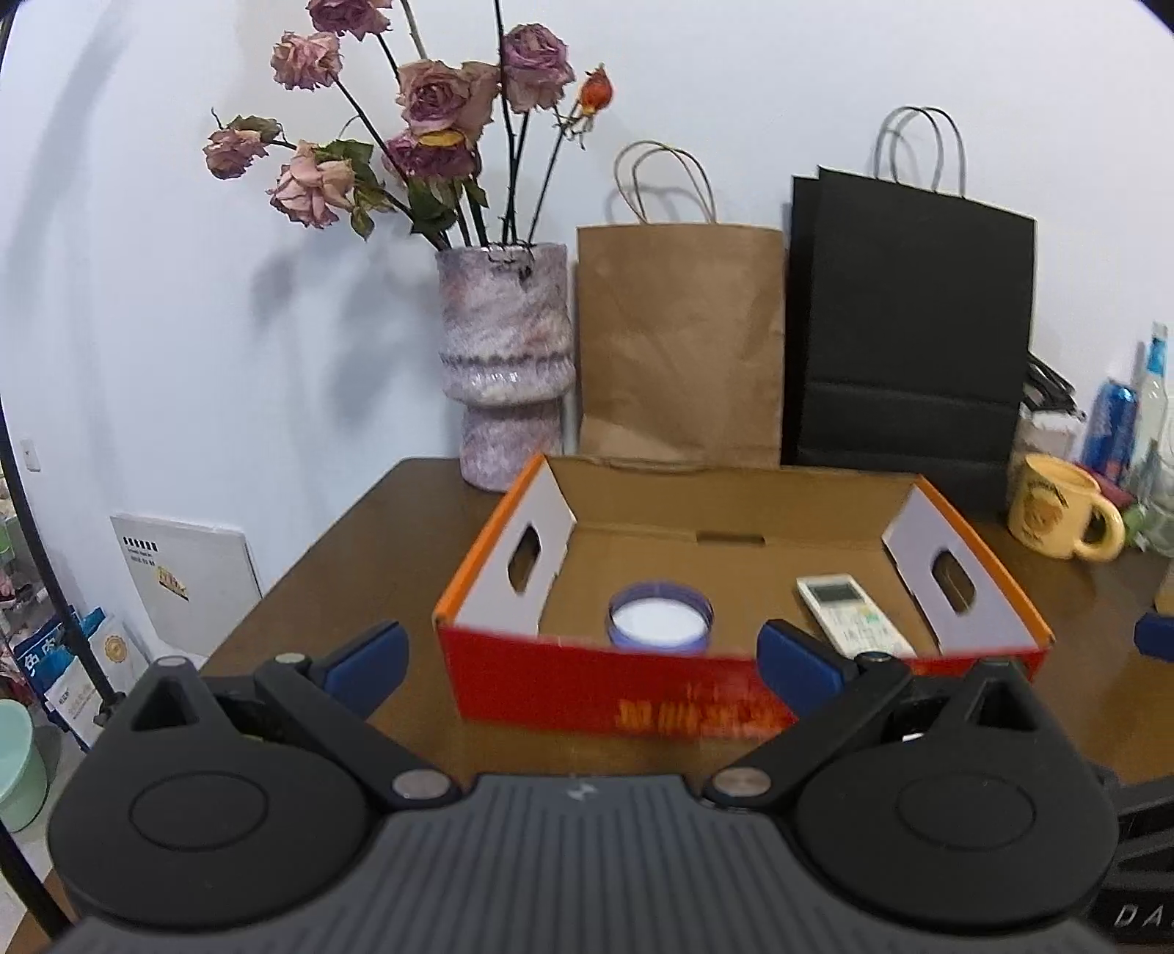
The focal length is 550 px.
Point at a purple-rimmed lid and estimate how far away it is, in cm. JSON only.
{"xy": [654, 617], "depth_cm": 34.9}
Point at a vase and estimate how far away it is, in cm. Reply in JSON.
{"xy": [507, 359], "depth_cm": 47.8}
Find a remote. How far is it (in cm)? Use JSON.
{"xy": [845, 610], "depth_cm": 33.5}
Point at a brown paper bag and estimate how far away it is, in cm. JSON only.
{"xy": [679, 306], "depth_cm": 50.4}
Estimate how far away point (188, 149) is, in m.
0.520
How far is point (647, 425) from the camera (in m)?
0.550
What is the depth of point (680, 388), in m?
0.526
